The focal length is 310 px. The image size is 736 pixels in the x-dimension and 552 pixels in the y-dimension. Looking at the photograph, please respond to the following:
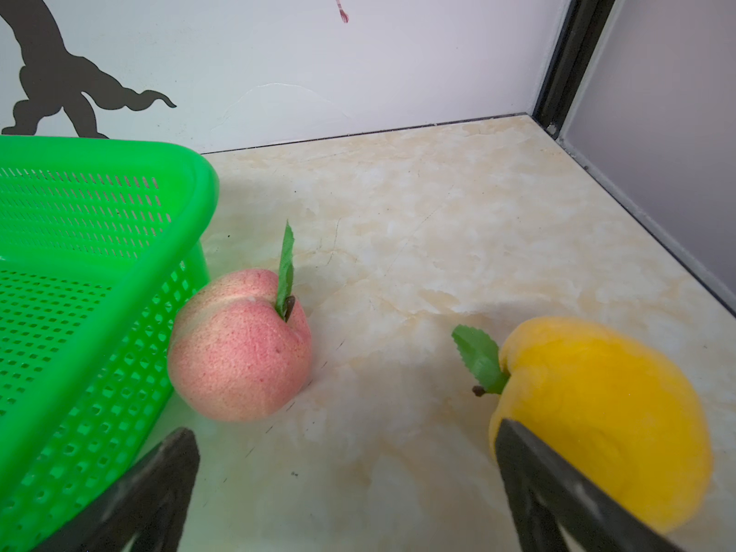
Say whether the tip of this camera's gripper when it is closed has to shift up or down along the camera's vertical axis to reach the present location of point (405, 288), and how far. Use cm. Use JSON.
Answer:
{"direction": "up", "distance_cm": 4.0}

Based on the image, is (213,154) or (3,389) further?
(213,154)

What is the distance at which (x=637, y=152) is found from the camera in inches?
13.39

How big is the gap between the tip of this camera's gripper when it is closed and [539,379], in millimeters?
81

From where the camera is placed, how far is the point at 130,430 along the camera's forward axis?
15.5 centimetres

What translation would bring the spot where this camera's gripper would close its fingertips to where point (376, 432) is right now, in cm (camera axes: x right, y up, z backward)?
(1.0, -3.2, -7.8)

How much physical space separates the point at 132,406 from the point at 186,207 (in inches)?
3.99

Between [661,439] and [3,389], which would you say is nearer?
[661,439]

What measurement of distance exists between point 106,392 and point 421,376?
16.5 cm

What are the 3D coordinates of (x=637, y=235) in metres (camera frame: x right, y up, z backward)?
(0.217, 0.031, -0.266)

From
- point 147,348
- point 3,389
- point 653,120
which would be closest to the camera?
point 147,348

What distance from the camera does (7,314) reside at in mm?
226

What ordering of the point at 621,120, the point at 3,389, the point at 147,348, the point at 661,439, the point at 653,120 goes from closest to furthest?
the point at 661,439
the point at 147,348
the point at 3,389
the point at 653,120
the point at 621,120

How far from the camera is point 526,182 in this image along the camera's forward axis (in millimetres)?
315

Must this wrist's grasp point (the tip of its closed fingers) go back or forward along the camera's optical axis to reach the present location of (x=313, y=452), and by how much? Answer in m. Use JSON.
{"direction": "forward", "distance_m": 0.071}

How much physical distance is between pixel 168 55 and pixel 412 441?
451 millimetres

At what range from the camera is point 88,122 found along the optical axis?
14.66 inches

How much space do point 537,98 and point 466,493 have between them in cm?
46.1

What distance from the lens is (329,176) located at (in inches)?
13.11

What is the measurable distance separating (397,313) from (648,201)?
0.30m

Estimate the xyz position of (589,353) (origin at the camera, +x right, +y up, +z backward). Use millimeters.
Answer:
(85, -28, -126)

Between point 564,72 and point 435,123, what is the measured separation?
0.16 meters

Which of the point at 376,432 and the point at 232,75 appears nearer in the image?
the point at 376,432

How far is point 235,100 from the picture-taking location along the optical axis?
38.3 centimetres

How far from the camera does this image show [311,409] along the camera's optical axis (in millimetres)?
181

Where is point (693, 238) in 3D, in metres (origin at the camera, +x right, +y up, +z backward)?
(0.290, 0.032, -0.297)

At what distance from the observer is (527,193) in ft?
1.00
